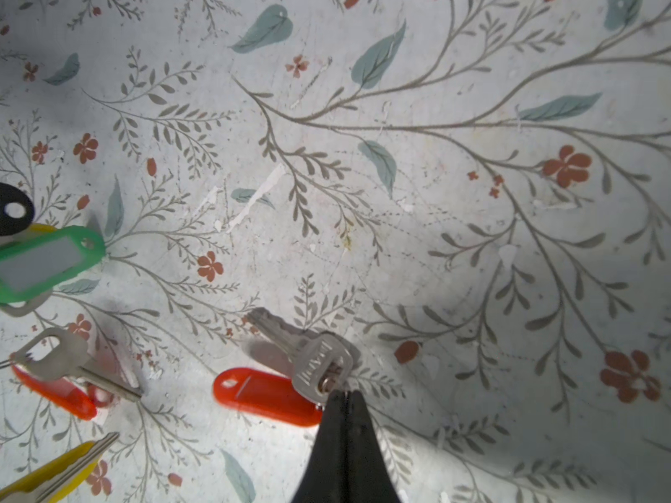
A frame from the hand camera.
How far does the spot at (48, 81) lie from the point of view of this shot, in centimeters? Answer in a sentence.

The estimated depth of the spot at (48, 81) from the camera is 18 cm.

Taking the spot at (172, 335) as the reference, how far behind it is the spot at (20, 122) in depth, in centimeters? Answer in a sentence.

The camera's distance to the spot at (20, 122) is greater than its distance to the spot at (172, 335) by 3 cm.

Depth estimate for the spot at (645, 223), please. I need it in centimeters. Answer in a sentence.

From where the picture was taken, the spot at (645, 223) is about 10 cm away.

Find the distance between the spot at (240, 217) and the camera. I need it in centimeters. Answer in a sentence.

The image puts the spot at (240, 217) at a depth of 14 cm.

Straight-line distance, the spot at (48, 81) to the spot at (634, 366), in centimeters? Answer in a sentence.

A string stretched from the spot at (48, 81) to the spot at (634, 366) would measure 32 cm.

